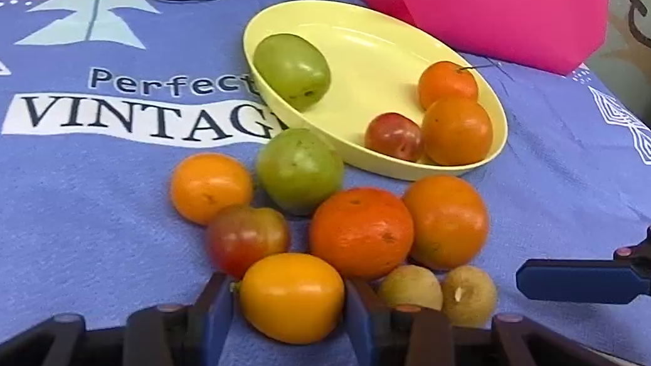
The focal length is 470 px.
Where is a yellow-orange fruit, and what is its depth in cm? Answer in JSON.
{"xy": [291, 297], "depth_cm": 14.3}
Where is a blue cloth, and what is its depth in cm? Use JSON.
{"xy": [20, 262], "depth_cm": 15.5}
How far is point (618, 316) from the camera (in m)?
0.189
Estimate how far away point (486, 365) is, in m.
0.092
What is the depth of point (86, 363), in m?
0.085
